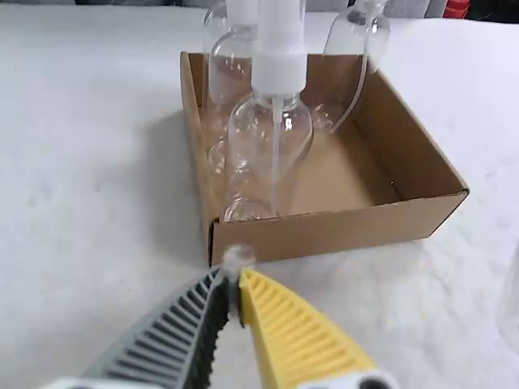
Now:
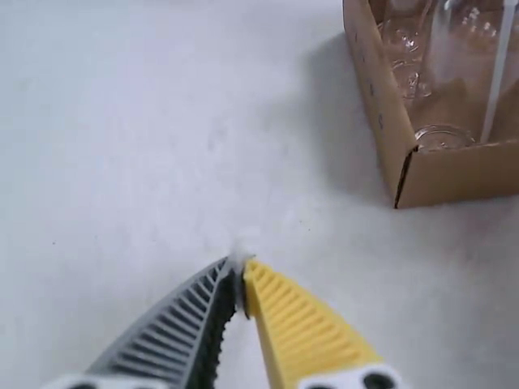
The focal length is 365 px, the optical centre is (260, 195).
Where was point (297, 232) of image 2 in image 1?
[115, 295]
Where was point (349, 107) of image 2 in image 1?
[180, 176]
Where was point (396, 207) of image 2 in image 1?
[210, 267]
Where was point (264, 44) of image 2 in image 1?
[107, 110]
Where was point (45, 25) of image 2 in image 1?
out of view
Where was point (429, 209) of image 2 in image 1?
hidden
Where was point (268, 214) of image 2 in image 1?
[87, 276]
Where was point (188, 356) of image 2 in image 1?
on the gripper
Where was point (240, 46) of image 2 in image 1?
[82, 108]
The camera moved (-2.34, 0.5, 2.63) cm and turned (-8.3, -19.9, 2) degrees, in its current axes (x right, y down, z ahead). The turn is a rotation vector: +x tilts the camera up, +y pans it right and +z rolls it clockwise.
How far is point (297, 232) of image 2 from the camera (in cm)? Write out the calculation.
Match in image 1: (115, 295)
Lens distortion: small
Without the rotation = (115, 295) rotated by (8.3, 19.9, -2) degrees = (253, 237)
Parallax in x = 253 - 297 = -44 px
Pixels from centre = 253 - 260 = -7 px
Depth = (focal length * move right - pixels from centre * move ahead) / parallax = (365 * (-2.34) - (-7) * 2.63) / (-44) = (-854.1 - (-18.41)) / (-44) = -835.69 / (-44) = 19.0 cm
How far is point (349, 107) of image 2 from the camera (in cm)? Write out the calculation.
Match in image 1: (180, 176)
Lens distortion: small
Without the rotation = (180, 176) rotated by (8.3, 19.9, -2) degrees = (307, 123)
Parallax in x = 307 - 349 = -42 px
Pixels from centre = 307 - 260 = 47 px
Depth = (focal length * move right - pixels from centre * move ahead) / parallax = (365 * (-2.34) - 47 * 2.63) / (-42) = (-854.1 - 123.61) / (-42) = -977.71 / (-42) = 23.3 cm
